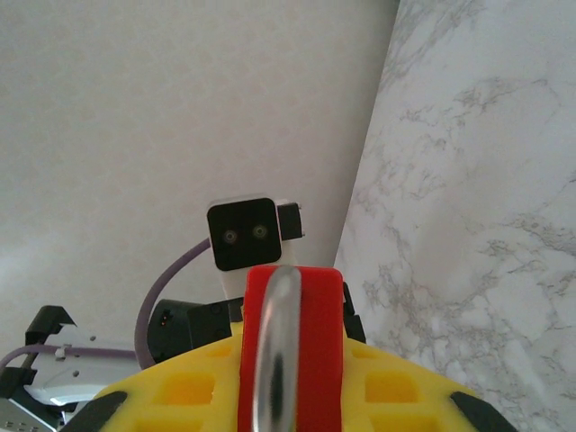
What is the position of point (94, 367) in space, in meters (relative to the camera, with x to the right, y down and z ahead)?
(-0.180, 0.138, 0.327)

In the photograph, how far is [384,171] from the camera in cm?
56.0

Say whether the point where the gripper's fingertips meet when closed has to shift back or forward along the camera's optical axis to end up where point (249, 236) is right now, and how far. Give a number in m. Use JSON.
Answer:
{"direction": "forward", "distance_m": 0.118}

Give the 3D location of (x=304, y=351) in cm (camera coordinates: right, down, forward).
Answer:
(0.3, 2.7, 7.2)

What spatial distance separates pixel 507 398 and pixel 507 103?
0.247 metres

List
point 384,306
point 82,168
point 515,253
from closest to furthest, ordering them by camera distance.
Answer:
point 515,253, point 384,306, point 82,168

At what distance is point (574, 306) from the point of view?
0.218 m

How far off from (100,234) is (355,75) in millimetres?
617

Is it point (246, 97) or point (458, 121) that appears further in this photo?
point (246, 97)

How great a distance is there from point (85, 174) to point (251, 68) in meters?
0.387

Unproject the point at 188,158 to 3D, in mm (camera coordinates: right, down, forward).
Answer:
(-199, -121, 710)

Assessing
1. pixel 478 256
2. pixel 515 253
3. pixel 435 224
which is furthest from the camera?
pixel 435 224

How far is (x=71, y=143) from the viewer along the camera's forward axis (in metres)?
0.674

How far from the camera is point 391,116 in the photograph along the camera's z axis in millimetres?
584

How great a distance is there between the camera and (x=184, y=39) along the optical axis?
69.0 centimetres

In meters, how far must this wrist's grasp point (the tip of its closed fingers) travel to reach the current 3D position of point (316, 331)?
0.024

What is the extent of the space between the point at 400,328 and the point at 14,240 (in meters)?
0.717

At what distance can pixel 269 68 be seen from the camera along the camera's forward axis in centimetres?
72.0

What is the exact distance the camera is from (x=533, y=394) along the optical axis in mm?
232

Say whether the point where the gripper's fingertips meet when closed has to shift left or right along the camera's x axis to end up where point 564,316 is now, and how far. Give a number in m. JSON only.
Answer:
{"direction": "right", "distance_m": 0.176}

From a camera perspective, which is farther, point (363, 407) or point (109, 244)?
point (109, 244)

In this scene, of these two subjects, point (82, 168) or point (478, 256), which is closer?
point (478, 256)

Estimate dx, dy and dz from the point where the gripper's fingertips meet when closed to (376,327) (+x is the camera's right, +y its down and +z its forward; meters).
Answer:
(0.117, 0.107, 0.375)

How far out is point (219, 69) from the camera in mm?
705

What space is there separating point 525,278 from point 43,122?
78.8 cm

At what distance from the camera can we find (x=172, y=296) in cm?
73.1

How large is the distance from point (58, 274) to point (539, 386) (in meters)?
0.774
